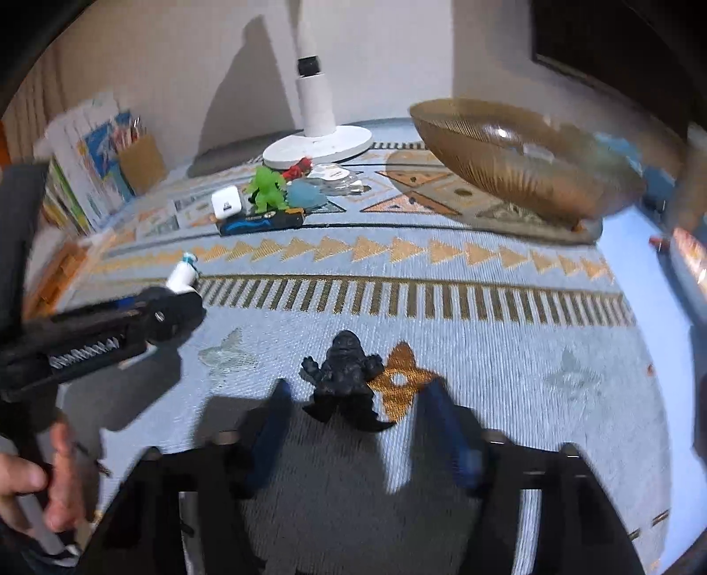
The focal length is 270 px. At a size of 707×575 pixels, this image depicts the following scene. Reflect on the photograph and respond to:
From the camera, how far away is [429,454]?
0.11m

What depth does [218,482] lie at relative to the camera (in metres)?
0.06

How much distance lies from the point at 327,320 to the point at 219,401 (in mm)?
77

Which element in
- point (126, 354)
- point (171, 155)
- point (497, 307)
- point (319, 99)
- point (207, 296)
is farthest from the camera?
point (171, 155)

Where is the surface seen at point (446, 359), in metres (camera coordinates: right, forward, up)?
(0.046, 0.133, -0.023)

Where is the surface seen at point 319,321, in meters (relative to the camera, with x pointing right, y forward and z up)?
(-0.021, 0.156, -0.005)

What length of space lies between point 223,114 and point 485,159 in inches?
19.20

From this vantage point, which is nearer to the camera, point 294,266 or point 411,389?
point 411,389

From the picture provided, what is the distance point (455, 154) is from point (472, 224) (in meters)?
0.06

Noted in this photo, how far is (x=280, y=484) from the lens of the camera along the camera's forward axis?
0.338ft

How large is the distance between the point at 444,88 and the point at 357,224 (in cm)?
32.5

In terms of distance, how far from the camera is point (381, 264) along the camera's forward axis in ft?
0.59

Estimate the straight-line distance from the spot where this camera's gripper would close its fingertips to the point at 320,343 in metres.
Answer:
0.03

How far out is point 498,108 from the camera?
256 millimetres

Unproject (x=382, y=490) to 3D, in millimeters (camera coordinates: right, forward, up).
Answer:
(11, 99, -75)

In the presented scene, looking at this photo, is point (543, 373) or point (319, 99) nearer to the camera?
point (543, 373)

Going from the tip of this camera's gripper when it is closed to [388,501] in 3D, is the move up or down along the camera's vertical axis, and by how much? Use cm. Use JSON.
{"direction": "down", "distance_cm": 4.3}

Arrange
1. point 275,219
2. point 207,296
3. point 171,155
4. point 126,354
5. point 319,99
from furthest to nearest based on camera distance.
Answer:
point 171,155 > point 319,99 > point 275,219 > point 207,296 > point 126,354

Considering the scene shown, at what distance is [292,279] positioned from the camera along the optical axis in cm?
17.9

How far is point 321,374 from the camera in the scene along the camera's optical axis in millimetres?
124

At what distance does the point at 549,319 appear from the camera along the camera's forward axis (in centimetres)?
13.8

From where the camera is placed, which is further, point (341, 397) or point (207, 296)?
point (207, 296)

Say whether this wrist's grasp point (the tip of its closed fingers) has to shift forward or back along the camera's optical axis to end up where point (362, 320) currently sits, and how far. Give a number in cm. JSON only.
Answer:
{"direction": "forward", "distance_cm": 2.4}

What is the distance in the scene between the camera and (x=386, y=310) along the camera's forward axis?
15.5cm

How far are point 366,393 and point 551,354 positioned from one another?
10.7 centimetres

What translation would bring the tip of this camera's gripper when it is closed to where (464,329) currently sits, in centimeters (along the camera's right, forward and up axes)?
(5.9, 1.3, 2.7)

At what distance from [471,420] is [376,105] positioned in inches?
18.08
